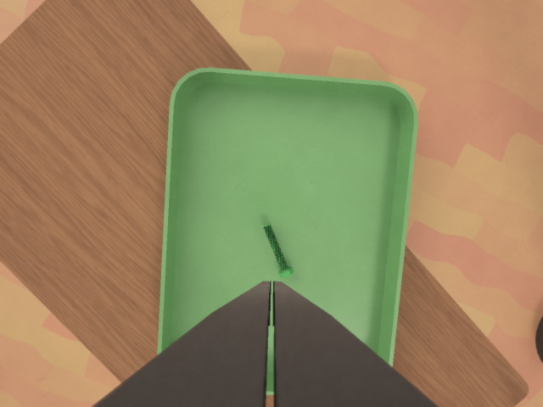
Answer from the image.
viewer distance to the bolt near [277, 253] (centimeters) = 28
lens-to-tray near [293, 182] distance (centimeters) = 29
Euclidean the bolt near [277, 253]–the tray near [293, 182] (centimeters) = 7
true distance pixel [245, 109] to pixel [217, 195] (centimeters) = 8
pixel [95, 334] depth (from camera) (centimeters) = 30
